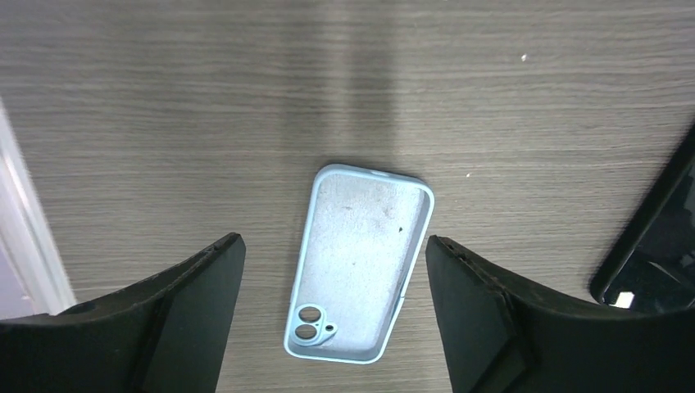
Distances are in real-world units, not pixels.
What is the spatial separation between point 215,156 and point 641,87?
256 mm

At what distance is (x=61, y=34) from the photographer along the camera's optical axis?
0.600 feet

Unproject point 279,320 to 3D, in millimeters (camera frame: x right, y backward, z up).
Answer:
(-50, -264, -92)

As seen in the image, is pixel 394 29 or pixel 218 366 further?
pixel 394 29

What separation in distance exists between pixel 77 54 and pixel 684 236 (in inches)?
15.32

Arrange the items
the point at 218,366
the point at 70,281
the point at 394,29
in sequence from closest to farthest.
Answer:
1. the point at 218,366
2. the point at 394,29
3. the point at 70,281

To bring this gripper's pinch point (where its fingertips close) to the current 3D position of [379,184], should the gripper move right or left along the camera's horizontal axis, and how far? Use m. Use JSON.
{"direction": "right", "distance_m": 0.023}

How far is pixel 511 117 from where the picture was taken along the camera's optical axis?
8.29 inches

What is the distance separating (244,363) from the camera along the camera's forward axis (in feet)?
0.92

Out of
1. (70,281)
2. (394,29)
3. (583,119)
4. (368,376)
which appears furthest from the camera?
(368,376)

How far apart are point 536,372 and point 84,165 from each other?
24.7cm

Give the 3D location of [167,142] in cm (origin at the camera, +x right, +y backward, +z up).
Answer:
(-10.6, -20.7, 3.3)

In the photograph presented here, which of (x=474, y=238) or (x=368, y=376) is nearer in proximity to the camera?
(x=474, y=238)

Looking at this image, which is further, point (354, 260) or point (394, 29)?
point (354, 260)

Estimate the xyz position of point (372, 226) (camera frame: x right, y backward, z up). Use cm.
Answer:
(1.6, -23.2, -1.9)

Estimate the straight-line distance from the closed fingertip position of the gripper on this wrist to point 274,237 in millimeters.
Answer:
98

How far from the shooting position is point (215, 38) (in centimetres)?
18.7

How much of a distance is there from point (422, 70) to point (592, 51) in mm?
97

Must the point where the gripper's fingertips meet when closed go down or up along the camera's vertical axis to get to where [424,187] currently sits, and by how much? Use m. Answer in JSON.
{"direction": "up", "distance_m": 0.024}

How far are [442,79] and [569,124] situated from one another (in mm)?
85

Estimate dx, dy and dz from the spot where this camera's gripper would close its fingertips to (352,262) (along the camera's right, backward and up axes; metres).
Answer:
(0.006, -0.092, -0.026)

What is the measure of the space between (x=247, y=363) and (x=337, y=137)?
195 millimetres

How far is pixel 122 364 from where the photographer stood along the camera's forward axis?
0.07 meters

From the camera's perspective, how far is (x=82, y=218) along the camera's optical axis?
22.4 centimetres

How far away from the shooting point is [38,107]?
0.20 m

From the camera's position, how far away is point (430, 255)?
145 millimetres

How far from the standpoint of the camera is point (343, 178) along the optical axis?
0.22m
